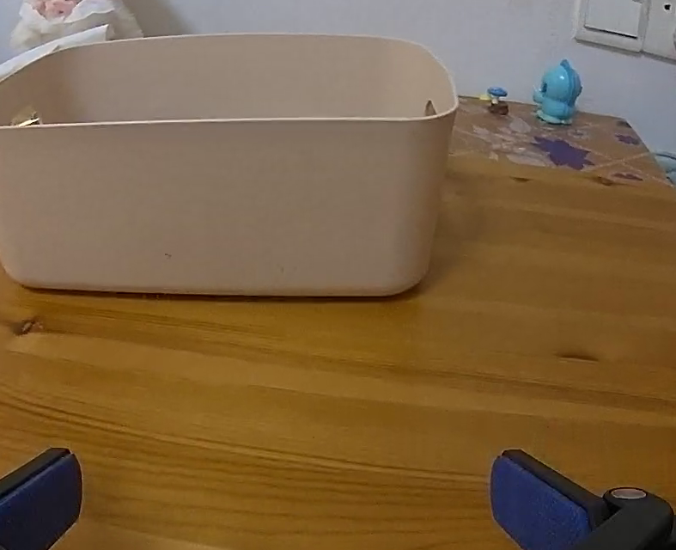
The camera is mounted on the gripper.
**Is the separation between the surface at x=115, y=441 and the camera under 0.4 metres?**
Yes

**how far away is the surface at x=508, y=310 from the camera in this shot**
0.381 metres

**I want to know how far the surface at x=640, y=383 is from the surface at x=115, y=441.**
0.277 metres

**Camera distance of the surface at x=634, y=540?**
0.076 metres

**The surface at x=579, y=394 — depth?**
0.321 metres

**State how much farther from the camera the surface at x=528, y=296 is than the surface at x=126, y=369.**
0.068 metres

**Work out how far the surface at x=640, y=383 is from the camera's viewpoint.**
0.328 metres

